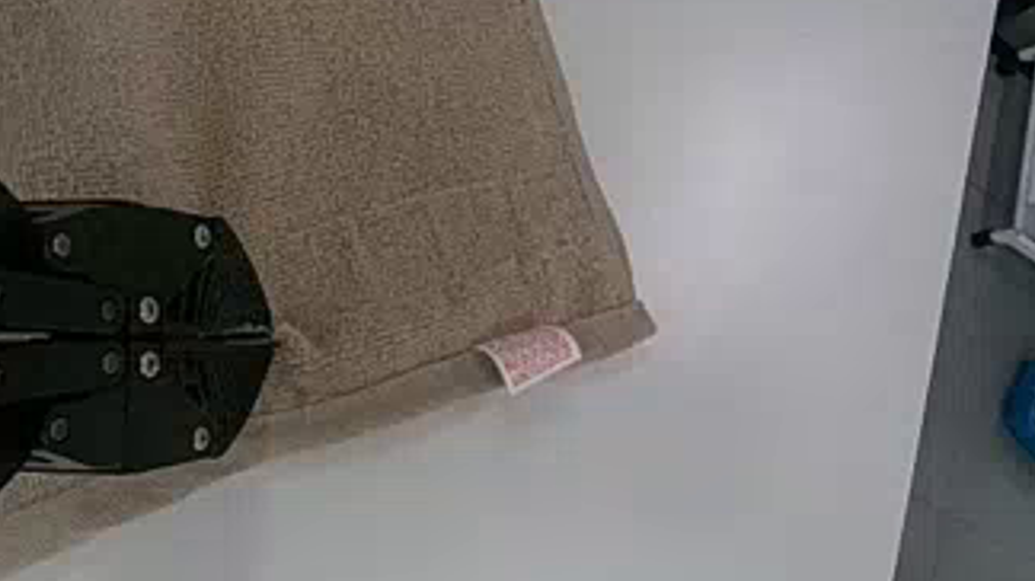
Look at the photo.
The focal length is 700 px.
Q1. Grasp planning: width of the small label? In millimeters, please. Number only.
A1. 18

